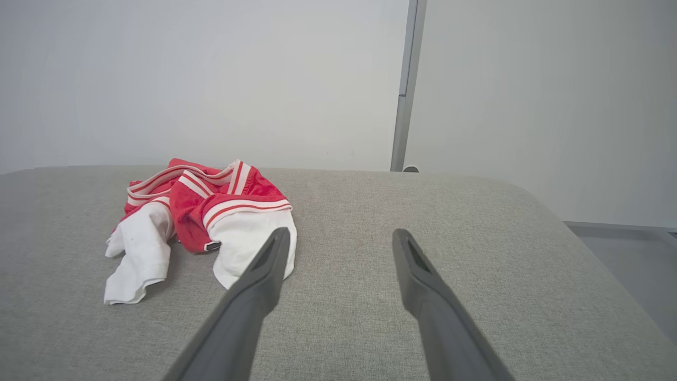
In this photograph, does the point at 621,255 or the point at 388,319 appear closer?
the point at 388,319

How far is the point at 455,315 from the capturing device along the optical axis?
0.068 m

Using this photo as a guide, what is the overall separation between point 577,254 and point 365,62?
1.652 feet

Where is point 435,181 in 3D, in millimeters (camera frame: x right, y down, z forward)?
(166, -15, 441)

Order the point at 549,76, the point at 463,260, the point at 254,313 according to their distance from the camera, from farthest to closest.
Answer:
the point at 549,76
the point at 463,260
the point at 254,313

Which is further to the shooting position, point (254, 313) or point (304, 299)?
point (304, 299)

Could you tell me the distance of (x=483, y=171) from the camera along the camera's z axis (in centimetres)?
71.6

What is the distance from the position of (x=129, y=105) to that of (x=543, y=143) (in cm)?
105.4

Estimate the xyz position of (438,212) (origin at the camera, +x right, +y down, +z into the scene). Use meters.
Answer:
(0.138, 0.032, 0.359)

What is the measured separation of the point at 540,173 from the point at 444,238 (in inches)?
23.70

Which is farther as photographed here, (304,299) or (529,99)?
(529,99)

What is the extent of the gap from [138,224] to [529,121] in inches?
31.91

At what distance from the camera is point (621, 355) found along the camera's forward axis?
7.94 inches

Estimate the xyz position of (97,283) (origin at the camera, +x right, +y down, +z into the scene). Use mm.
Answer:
(-238, 93, 251)

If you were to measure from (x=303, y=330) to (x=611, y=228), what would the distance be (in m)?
1.040

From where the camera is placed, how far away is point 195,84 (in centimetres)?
60.6

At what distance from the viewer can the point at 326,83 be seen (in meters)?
0.599

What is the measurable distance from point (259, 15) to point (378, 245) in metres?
0.534

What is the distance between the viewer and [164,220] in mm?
262

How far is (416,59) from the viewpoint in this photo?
1.885ft

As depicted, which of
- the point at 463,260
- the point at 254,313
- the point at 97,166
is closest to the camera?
the point at 254,313

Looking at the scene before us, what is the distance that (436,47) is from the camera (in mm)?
573

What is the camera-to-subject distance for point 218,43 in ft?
1.852
